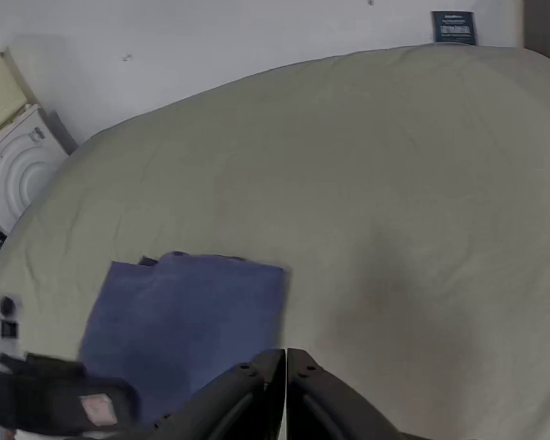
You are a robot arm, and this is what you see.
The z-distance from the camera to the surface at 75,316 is 328 mm.
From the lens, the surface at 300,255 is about 289 mm away.
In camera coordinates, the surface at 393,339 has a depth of 200 mm.
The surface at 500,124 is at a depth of 328 mm.
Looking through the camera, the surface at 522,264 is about 192 mm away.
